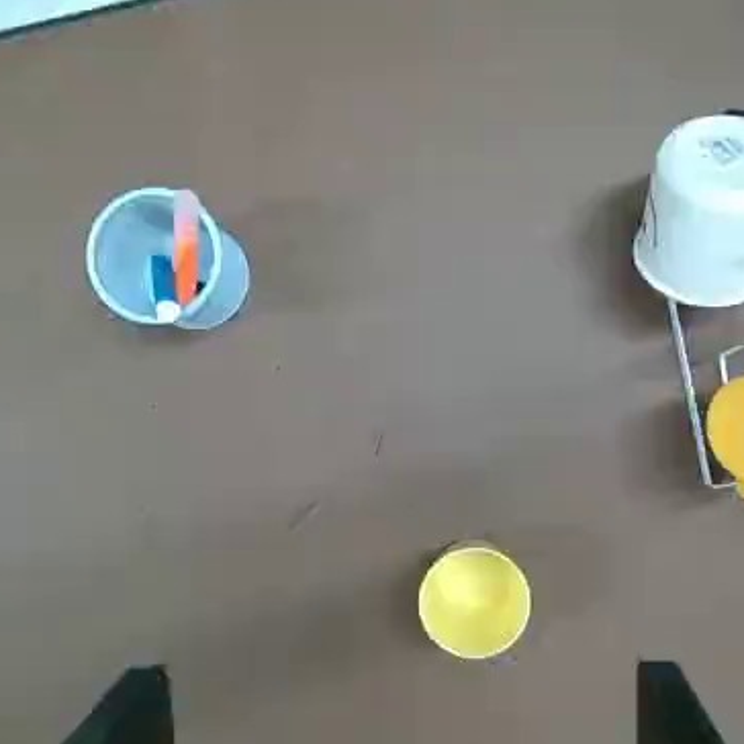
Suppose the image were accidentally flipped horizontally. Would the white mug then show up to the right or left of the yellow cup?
left
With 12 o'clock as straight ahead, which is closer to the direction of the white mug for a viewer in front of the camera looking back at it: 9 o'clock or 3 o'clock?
9 o'clock
